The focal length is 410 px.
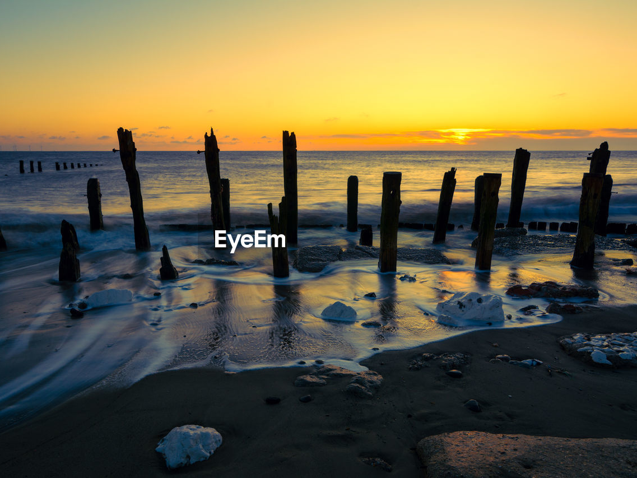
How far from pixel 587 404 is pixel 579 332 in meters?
1.95

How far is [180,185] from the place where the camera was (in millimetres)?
32427

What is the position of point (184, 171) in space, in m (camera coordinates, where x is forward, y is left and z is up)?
(51.95, 17.37, 8.78)

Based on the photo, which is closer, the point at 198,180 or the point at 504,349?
the point at 504,349

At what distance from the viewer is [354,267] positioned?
8953mm

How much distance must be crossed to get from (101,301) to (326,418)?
459cm

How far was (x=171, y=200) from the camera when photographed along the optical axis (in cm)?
2352

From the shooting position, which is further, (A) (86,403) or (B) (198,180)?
(B) (198,180)

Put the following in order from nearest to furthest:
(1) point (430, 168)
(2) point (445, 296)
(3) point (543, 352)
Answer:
(3) point (543, 352) → (2) point (445, 296) → (1) point (430, 168)

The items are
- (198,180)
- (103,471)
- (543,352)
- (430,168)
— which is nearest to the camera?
(103,471)

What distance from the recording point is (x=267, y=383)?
3.97 m

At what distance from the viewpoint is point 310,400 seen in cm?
362

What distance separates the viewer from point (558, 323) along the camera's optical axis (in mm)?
5555

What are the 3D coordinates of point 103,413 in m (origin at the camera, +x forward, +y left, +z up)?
(3.52, 1.90, -1.54)

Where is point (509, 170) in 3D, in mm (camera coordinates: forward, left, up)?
(55889, -25860, 9346)

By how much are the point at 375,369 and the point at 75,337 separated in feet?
12.7

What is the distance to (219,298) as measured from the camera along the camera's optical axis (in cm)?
686

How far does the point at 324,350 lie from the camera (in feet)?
15.7

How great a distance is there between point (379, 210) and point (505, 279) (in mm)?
13365

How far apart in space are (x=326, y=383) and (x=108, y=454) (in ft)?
6.21

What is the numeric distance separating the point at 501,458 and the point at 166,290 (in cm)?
616

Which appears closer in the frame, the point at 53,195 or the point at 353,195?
the point at 353,195

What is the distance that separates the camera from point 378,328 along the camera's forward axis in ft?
18.0
